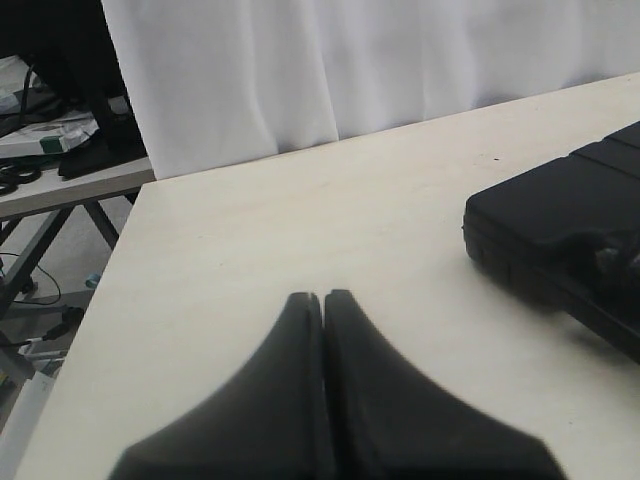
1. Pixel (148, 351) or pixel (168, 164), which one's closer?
pixel (148, 351)
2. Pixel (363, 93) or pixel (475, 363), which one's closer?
pixel (475, 363)
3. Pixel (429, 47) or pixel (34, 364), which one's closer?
pixel (429, 47)
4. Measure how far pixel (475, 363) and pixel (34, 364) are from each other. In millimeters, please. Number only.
1106
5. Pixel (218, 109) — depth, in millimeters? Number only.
645
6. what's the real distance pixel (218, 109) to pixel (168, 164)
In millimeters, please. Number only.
112
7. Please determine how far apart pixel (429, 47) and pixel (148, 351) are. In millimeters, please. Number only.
491
